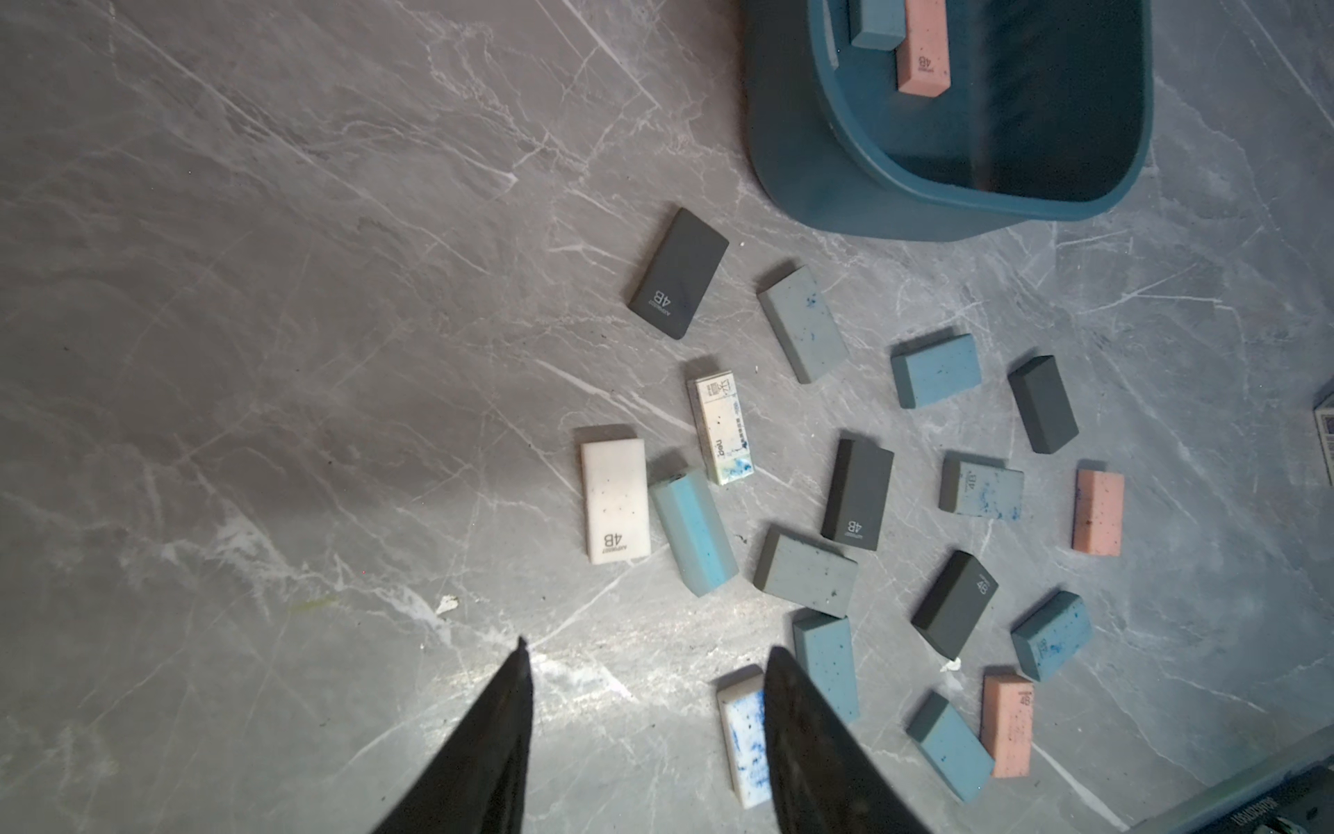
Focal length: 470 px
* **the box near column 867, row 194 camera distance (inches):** 7
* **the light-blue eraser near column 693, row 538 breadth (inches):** 1
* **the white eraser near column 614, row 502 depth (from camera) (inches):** 7
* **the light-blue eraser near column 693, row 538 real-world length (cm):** 5
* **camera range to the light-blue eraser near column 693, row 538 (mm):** 186
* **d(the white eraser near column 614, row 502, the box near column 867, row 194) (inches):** 6
